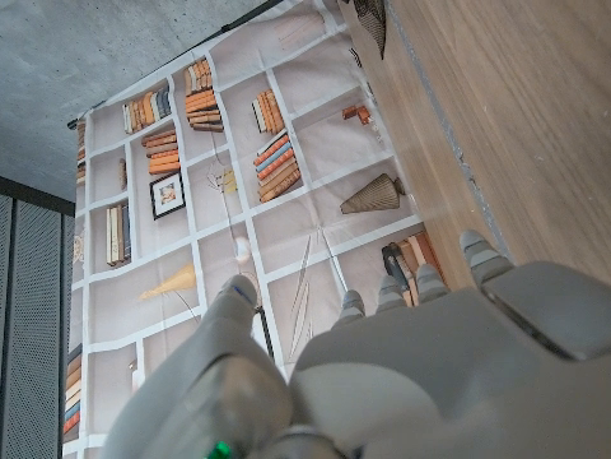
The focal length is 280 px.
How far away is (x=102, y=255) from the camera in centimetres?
75.2

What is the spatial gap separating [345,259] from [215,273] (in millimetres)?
287

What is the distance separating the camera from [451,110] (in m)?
0.287

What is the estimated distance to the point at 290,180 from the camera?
0.650 metres

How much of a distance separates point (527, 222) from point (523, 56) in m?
0.110

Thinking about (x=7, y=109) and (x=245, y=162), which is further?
(x=7, y=109)

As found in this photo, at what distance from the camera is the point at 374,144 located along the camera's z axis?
614 millimetres

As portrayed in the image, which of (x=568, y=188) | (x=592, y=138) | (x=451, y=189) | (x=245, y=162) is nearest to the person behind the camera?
(x=592, y=138)

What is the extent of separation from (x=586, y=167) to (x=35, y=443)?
167.2 centimetres

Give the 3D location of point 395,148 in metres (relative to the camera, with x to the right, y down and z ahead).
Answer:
(0.188, -0.154, 0.580)

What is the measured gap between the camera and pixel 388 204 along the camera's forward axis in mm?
564

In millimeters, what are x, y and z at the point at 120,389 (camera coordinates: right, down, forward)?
(-384, 308, 614)

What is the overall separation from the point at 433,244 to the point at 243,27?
0.784 metres

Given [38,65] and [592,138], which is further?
[38,65]

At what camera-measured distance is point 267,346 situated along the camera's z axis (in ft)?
1.794

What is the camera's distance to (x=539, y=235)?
20.3 centimetres

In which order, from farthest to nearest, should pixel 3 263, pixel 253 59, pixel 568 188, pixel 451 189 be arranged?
pixel 3 263, pixel 253 59, pixel 451 189, pixel 568 188

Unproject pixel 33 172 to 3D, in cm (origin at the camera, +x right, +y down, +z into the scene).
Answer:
(-121.2, -23.2, 137.0)

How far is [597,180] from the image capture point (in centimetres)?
14.1

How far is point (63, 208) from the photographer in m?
1.536

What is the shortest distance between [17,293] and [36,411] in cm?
43.2

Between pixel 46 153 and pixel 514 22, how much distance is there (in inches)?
65.70

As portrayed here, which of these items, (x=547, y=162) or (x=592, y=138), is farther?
(x=547, y=162)
